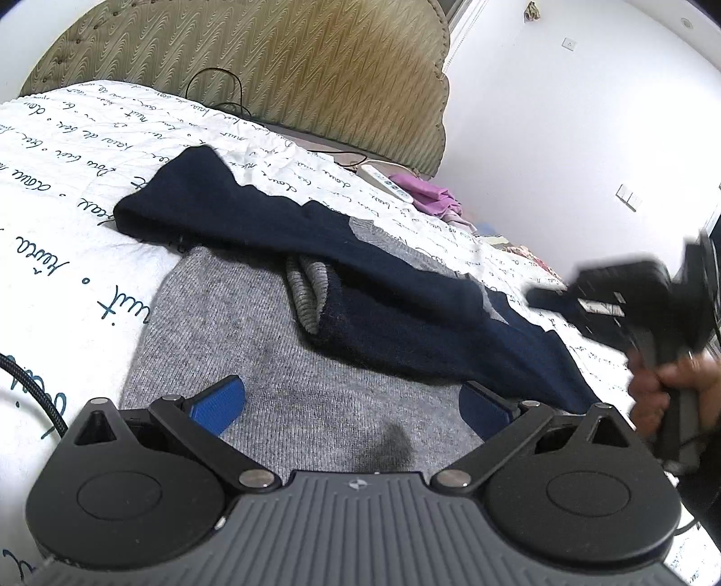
**From the camera's viewpoint, is pixel [71, 261] closer in than pixel [591, 278]?
A: Yes
B: No**
A: Yes

**How far is pixel [214, 259] from me, looking through this camera?
A: 12.8 inches
B: 7.2 inches**
B: 7.2 inches

**Which one is more in the foreground, pixel [614, 144] or pixel [122, 93]?
A: pixel [614, 144]
B: pixel [122, 93]**
B: pixel [122, 93]

**Please tell me the depth of pixel [478, 64] as seen from the camera.
A: 257.6 inches
B: 538.1 inches
C: 123.4 inches
D: 59.1 inches**
D: 59.1 inches

**Could you estimate how far pixel [581, 160] is from the camera?
A: 30.5 inches
B: 123.2 inches
C: 61.3 inches**
C: 61.3 inches

